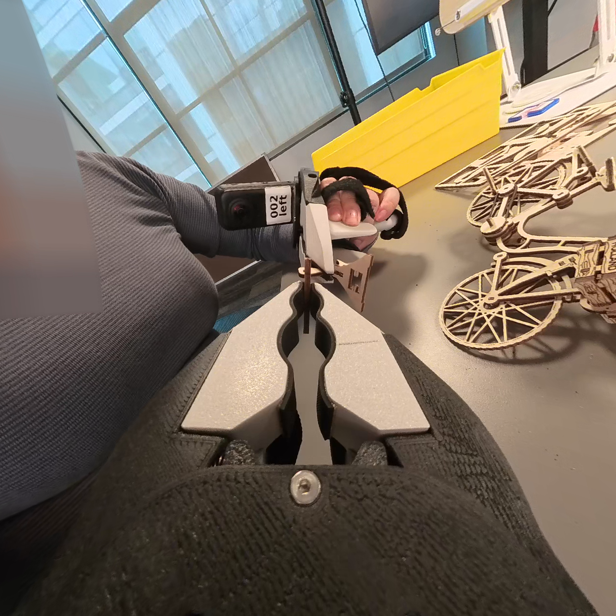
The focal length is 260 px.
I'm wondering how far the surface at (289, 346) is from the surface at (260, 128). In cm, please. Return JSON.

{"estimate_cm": 293.4}

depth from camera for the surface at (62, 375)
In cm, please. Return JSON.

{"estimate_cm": 19.3}

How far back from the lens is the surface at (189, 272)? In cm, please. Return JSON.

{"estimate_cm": 31.2}

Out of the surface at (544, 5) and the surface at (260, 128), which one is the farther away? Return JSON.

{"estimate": "surface at (260, 128)"}

